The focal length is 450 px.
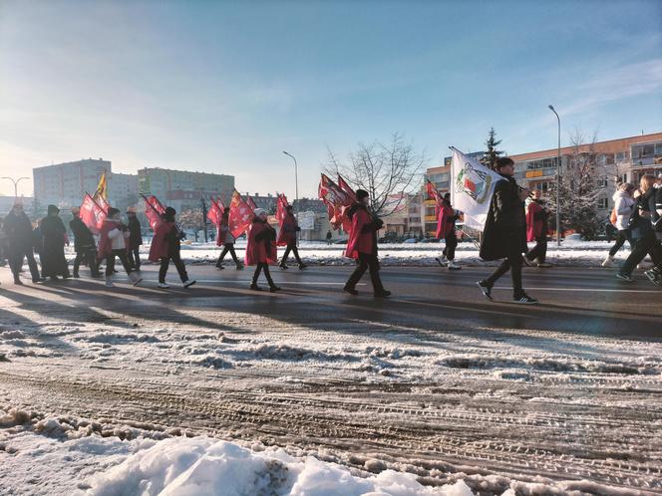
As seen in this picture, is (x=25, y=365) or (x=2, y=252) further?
(x=2, y=252)

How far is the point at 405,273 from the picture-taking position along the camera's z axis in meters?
10.8

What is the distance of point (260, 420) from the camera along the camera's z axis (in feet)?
8.48

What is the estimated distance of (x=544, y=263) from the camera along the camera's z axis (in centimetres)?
1223

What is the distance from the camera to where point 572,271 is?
10469mm

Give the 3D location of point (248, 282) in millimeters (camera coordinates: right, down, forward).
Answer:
(-1787, 747, 9680)

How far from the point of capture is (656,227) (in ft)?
25.0

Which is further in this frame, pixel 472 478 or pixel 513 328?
pixel 513 328

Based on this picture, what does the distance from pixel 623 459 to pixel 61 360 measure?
403 centimetres

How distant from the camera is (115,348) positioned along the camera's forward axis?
4.12 meters

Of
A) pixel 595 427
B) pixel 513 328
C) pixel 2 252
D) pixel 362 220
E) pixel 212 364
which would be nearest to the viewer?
pixel 595 427

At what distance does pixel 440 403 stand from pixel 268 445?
1.10m

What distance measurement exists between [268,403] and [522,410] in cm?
153

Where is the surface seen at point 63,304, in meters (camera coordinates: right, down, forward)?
(-4.19, 0.88, 6.98)

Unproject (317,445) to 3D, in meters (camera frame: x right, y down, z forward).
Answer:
(-0.07, 1.02, 2.29)

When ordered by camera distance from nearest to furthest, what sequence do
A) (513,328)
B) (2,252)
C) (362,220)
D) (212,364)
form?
(212,364) < (513,328) < (362,220) < (2,252)

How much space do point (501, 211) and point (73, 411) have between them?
530cm

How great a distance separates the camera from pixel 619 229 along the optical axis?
891 centimetres

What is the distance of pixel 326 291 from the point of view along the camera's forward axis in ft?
26.1

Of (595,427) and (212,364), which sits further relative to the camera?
(212,364)

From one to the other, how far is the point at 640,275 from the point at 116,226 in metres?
11.0

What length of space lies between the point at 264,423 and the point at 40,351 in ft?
8.95

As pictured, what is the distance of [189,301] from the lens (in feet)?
23.4
